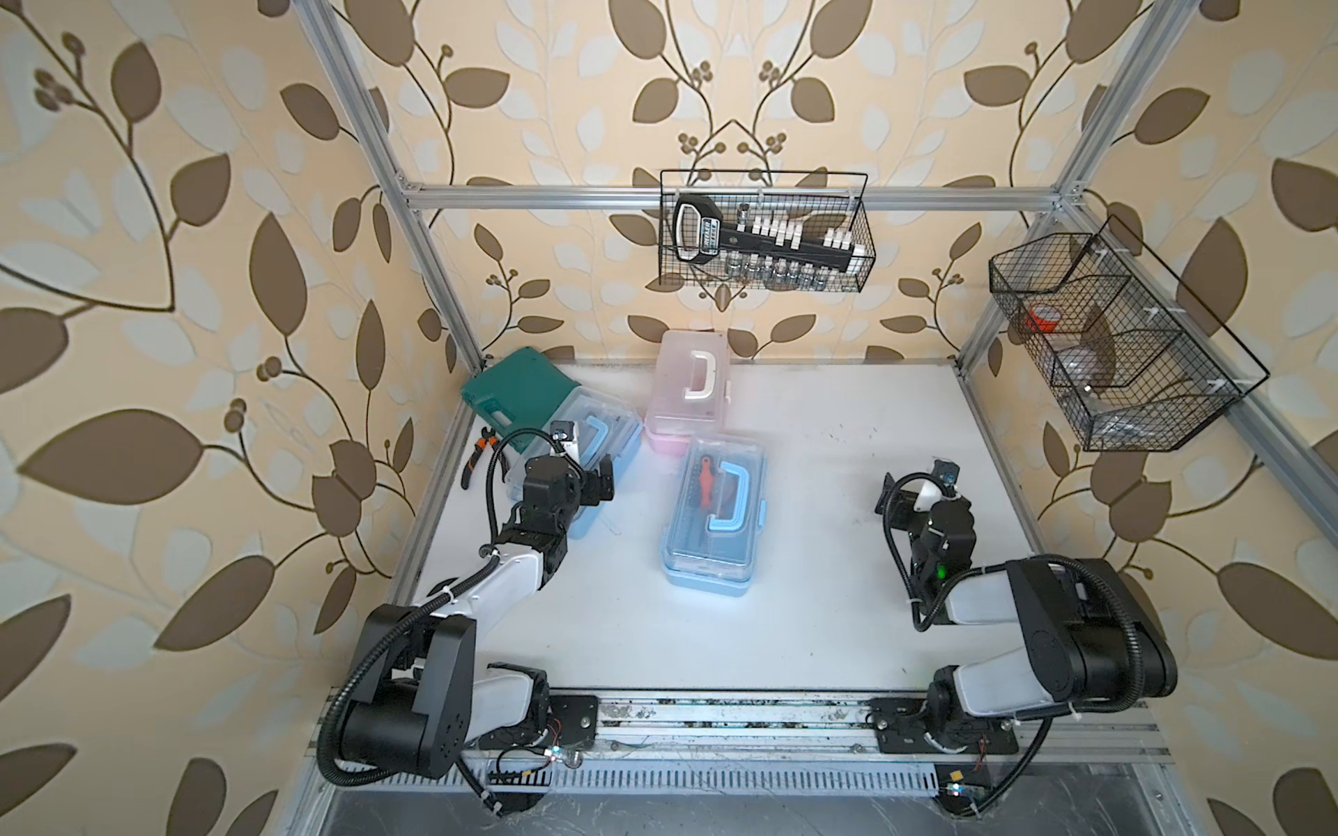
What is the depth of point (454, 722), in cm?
43.6
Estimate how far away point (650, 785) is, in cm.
71.1
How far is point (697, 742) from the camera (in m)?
0.741
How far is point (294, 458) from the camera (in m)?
0.712
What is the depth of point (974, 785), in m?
0.712
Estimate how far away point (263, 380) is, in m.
0.659
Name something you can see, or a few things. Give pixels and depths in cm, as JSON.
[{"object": "red tape roll", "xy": [1042, 318], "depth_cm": 82.3}, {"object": "black socket set holder", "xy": [752, 248], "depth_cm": 87.2}]
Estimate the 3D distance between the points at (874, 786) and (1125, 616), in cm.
45.3
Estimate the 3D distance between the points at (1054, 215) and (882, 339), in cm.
39.1
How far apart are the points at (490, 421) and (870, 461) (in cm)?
80.1
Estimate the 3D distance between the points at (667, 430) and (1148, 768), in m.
0.877
